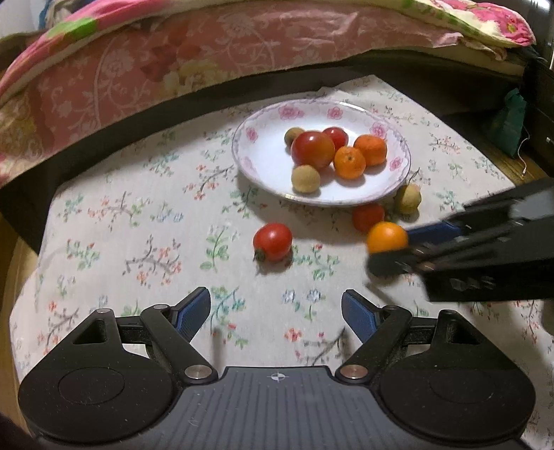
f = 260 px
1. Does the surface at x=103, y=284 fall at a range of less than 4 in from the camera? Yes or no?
No.
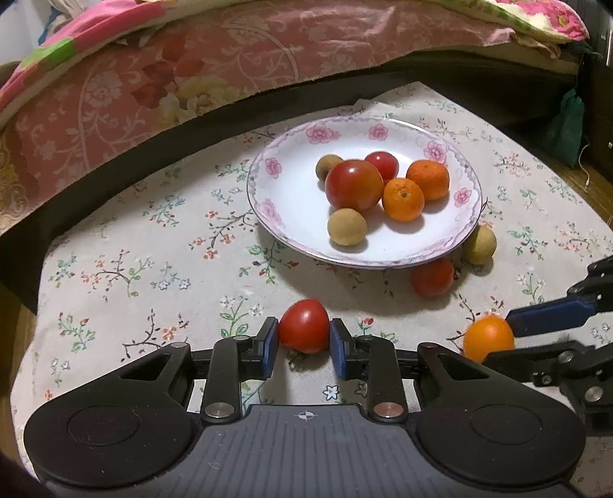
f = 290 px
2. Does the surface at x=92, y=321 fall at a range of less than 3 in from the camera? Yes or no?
No.
